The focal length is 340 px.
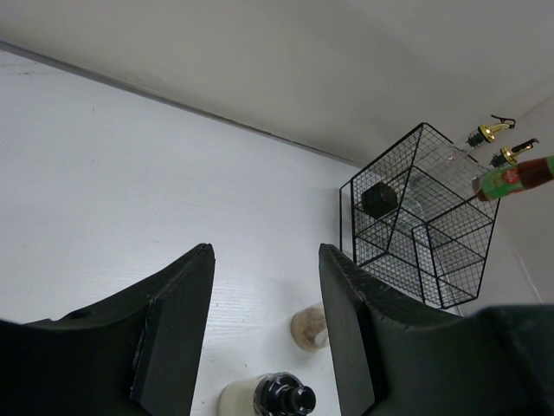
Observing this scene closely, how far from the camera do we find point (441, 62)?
0.661 m

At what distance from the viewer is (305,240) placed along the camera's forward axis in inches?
25.03

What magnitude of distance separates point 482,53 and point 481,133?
220 millimetres

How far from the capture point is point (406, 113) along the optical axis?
776 millimetres

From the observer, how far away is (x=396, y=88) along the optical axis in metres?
0.703

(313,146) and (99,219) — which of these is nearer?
(99,219)

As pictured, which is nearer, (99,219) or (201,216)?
(99,219)

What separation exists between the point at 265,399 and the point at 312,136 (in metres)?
0.585

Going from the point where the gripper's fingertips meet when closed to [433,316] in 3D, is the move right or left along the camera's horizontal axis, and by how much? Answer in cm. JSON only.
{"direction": "right", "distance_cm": 3.6}

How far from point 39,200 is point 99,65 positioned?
10.42 inches

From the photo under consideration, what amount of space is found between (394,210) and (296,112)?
0.289m

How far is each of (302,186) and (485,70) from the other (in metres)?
0.453

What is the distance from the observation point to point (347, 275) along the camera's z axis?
0.336 ft

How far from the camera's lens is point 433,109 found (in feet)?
2.550

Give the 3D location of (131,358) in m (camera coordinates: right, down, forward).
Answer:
(-0.029, 0.029, 0.066)

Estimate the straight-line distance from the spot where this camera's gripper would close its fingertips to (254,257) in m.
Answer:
0.407

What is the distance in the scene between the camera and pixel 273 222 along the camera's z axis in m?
0.613

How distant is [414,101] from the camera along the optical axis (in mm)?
746

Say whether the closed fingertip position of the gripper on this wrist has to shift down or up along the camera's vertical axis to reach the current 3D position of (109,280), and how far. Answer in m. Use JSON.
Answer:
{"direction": "down", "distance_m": 0.067}

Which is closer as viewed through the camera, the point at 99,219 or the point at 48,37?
the point at 99,219

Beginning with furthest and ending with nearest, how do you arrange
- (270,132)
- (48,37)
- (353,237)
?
(270,132) → (353,237) → (48,37)

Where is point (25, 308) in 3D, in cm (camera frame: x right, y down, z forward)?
(-27.0, 10.2, 35.6)

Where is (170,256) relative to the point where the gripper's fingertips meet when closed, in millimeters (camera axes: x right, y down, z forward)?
(-146, 46, 325)

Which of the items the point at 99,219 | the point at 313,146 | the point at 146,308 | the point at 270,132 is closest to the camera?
the point at 146,308

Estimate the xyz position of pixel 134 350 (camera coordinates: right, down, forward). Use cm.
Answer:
(-2.9, 2.8, 6.8)

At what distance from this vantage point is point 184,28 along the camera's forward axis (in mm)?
521

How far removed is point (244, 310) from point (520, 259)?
0.676m
